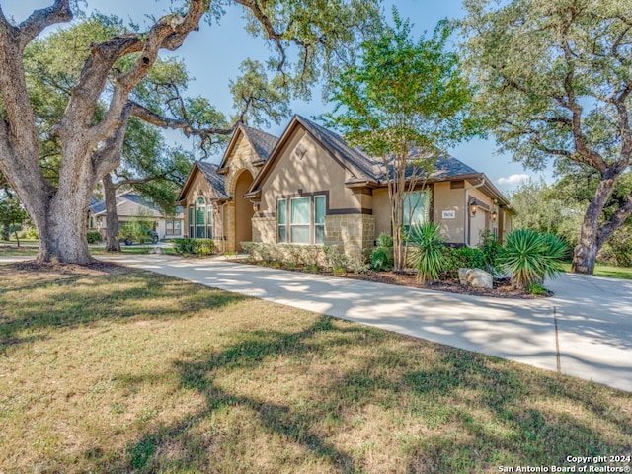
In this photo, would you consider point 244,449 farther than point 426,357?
No

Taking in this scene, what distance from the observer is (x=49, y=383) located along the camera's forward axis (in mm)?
3039

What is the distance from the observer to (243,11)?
12562 millimetres

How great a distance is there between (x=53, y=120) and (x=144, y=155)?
4.56 metres

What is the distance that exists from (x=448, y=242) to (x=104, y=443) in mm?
10477

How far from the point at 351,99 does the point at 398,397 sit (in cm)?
844

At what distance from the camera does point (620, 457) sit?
218 centimetres

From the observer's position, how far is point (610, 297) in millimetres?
7215

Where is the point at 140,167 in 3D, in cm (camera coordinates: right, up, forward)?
(-1144, 454, 1928)

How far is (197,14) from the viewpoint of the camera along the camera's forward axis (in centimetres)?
930

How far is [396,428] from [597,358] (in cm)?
324

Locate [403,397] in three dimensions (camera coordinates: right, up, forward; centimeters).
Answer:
(84, -155, 285)

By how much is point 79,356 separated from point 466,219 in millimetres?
10725

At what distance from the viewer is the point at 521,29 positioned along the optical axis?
10734 millimetres

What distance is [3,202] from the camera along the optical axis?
19.5 m

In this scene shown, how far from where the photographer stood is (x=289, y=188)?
13125mm

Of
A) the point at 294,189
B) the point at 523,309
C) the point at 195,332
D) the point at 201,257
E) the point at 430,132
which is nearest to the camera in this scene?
the point at 195,332

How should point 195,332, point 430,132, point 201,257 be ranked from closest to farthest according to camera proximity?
point 195,332, point 430,132, point 201,257

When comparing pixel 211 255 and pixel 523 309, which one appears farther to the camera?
pixel 211 255

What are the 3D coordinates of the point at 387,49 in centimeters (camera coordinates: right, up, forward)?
(202, 528, 834)

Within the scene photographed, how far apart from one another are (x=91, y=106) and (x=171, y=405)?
11523 millimetres

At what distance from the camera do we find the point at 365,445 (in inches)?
88.4

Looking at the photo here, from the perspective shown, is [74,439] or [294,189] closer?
[74,439]
